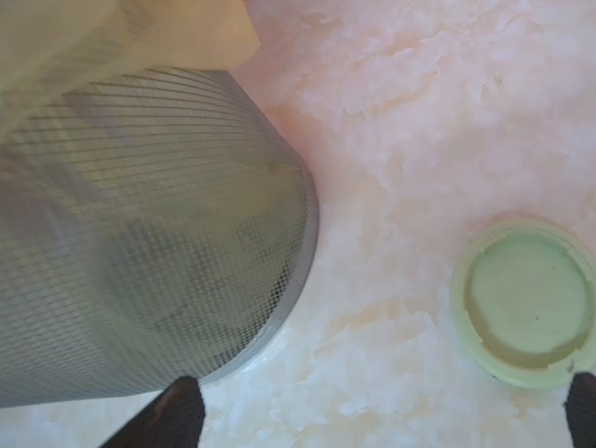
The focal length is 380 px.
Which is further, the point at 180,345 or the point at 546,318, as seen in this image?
the point at 180,345

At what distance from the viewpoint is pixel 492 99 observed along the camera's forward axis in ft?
0.780

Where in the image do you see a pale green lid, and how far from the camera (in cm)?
(531, 304), 18.8 cm

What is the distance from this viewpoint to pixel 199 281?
20.9 cm

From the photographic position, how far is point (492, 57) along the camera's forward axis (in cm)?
24.8

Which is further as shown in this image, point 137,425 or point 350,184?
point 350,184

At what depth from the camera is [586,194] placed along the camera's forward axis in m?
0.190

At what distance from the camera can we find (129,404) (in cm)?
30.9

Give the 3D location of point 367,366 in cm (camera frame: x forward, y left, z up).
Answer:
(22.8, -4.3, -7.7)

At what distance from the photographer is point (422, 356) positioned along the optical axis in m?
0.213

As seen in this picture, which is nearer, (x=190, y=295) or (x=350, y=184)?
(x=190, y=295)

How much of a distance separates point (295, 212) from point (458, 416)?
146mm

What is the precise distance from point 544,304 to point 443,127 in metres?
0.126

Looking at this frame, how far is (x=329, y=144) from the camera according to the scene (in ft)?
0.973

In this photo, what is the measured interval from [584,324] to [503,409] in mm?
58

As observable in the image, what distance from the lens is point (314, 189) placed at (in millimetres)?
289

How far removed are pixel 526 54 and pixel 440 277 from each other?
162 millimetres

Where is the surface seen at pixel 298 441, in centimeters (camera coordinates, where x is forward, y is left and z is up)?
(23.6, -0.4, -11.5)
